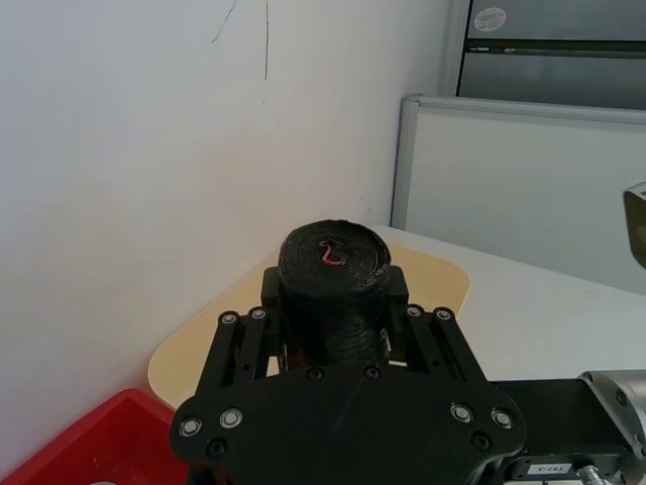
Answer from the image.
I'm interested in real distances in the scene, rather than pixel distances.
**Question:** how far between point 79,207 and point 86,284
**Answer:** 6.7 centimeters

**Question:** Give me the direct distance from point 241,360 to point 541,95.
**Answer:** 118.2 centimeters

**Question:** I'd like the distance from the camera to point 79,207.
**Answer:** 30.7 centimeters

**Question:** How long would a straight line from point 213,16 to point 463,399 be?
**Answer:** 38.9 centimeters

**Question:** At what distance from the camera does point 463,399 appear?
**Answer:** 10.4 centimeters

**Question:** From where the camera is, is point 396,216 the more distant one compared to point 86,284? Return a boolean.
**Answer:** true

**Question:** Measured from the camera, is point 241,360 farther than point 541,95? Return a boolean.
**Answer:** false

